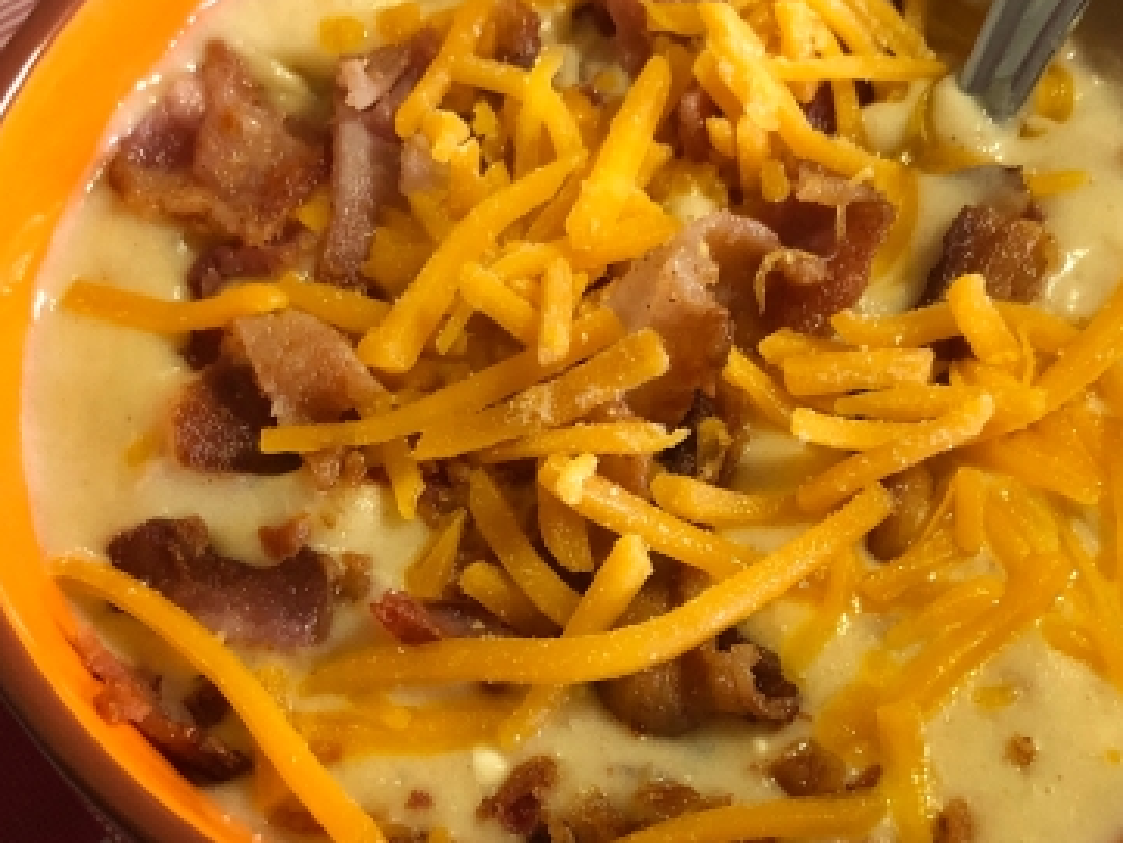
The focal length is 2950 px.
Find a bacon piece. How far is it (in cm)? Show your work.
Position in the image: (368, 150)
Endpoints: (334, 281), (393, 45)
Size in the image = sqrt((393 - 334)^2 + (281 - 45)^2) = 243 px
True size ≈ 2.2 cm
Depth = focal length * true size / size in the image = 2950 * 2.2 / 243 = 26.7 cm
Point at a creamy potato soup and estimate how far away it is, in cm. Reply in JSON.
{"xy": [682, 409], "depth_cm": 25.6}
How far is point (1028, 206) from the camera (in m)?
0.267
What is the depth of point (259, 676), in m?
0.251
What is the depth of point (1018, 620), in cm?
24.3
